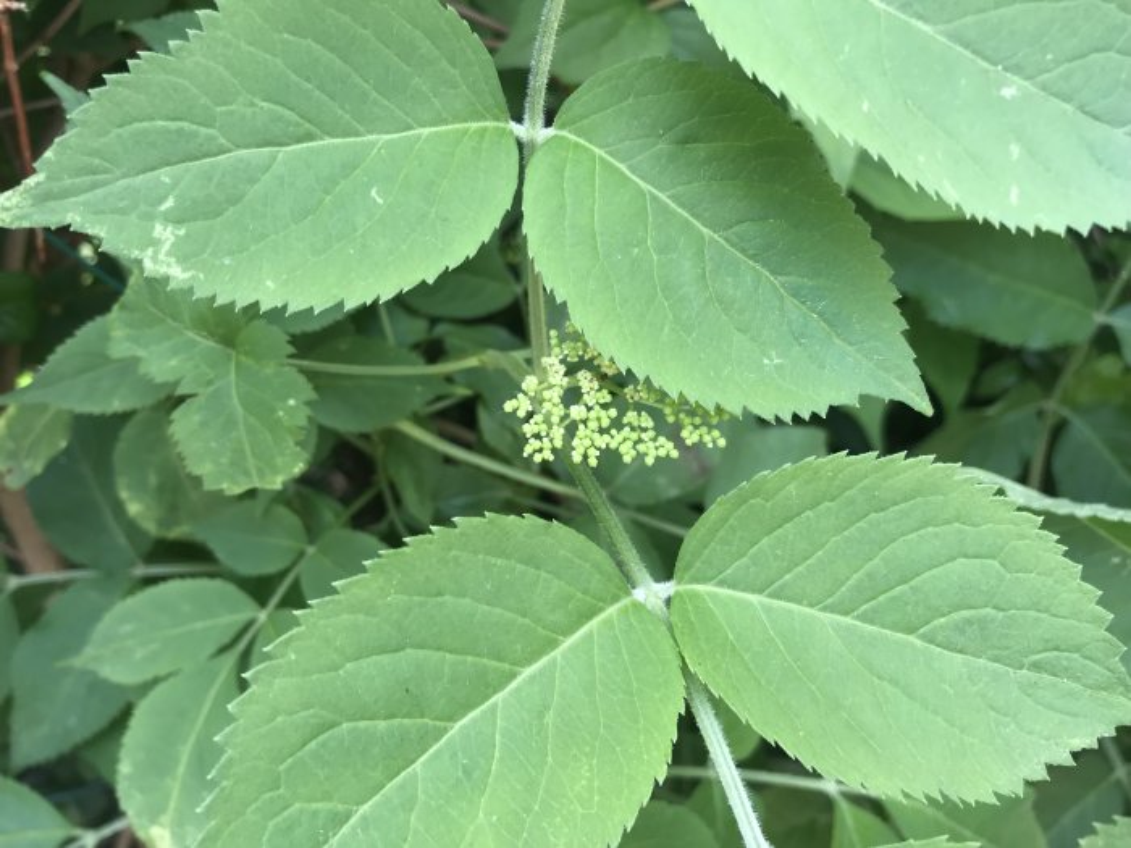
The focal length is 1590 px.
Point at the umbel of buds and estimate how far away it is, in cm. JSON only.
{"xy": [601, 411], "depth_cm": 33.6}
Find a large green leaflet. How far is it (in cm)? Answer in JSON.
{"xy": [711, 247], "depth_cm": 31.3}
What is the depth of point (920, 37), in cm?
30.1
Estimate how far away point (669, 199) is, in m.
0.313
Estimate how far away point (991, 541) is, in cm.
31.8
